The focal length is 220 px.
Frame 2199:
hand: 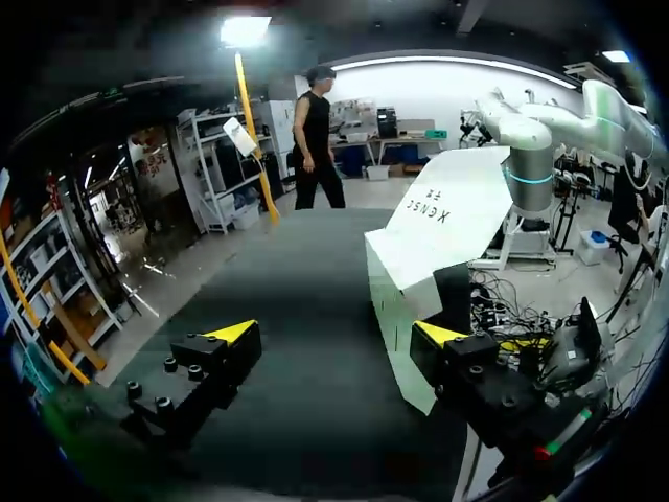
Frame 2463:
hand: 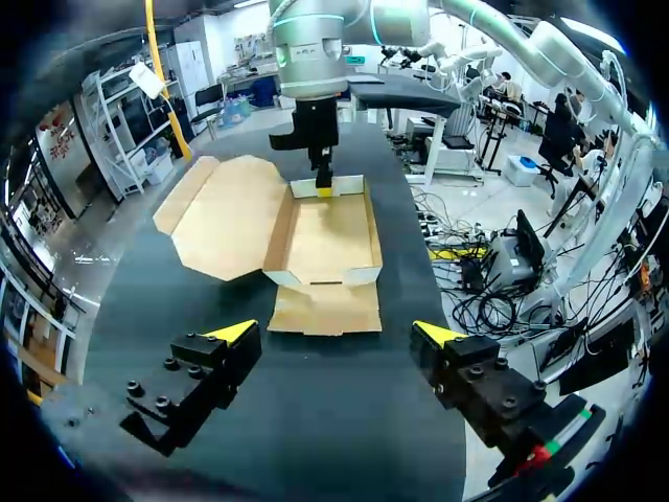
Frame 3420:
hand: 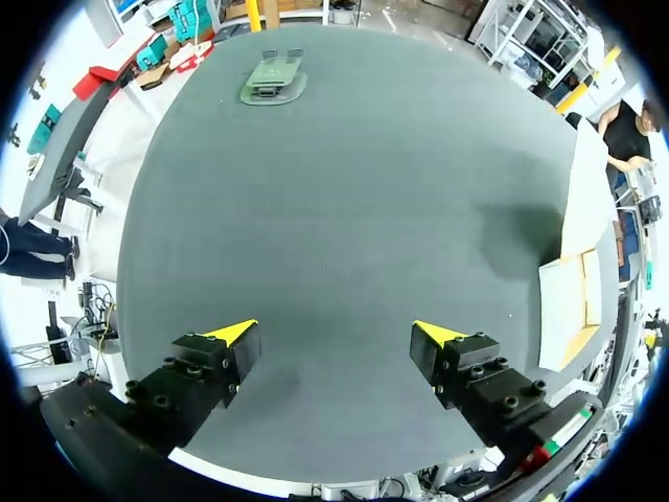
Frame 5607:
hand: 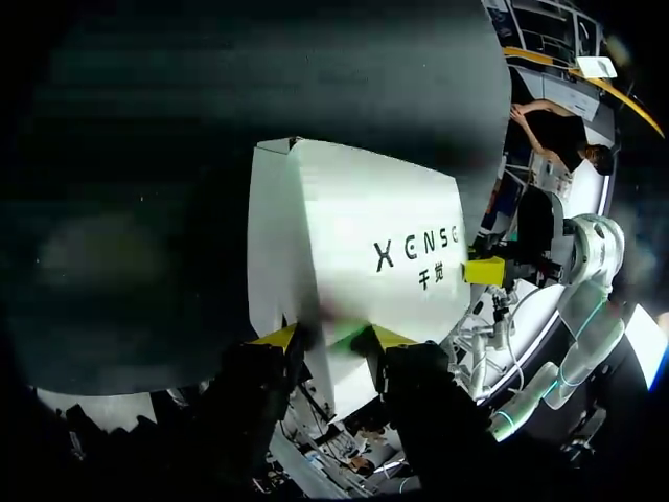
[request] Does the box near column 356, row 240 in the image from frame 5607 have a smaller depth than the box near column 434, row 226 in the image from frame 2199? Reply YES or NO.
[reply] YES.
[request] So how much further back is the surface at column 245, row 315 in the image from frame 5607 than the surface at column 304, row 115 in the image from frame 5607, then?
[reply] Approximately 4.1cm.
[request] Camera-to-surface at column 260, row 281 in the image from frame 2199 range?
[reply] Approximately 54.6cm.
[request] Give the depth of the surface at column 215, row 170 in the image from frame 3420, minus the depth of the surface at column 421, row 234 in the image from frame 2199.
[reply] -6.7cm.
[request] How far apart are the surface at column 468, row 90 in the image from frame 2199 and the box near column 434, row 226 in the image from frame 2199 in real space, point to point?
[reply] Approximately 497.9cm.
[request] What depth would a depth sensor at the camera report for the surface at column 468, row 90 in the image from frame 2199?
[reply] Approximately 307.5cm.
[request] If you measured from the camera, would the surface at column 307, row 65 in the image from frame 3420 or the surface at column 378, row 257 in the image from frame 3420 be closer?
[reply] The surface at column 378, row 257 in the image from frame 3420.
